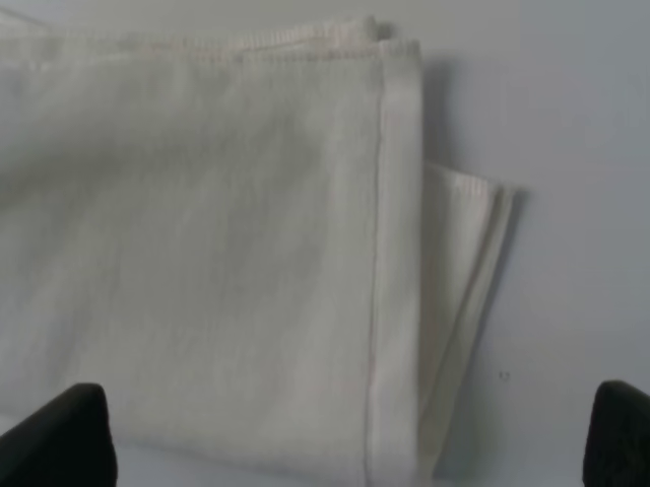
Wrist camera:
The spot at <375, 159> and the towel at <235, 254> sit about 8 cm from each other.
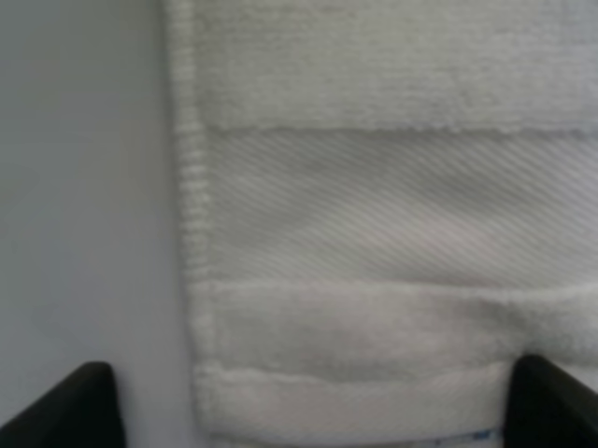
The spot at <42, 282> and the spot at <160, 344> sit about 3 cm from each other.
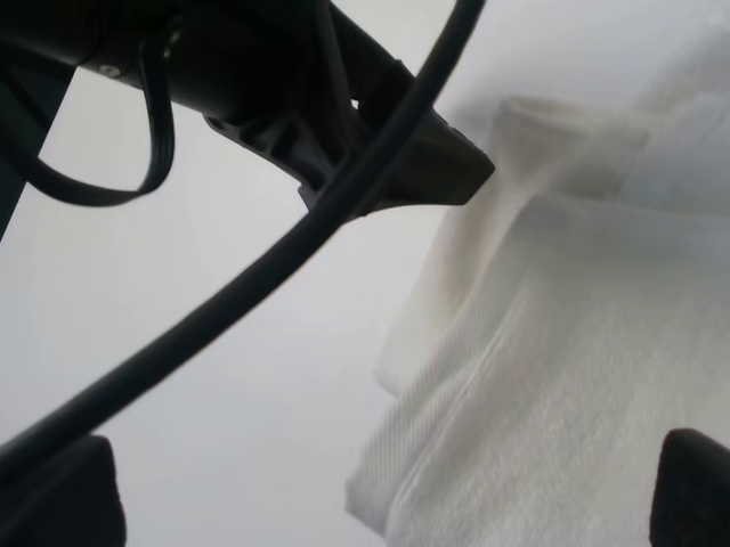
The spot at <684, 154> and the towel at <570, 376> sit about 9 cm from each other.
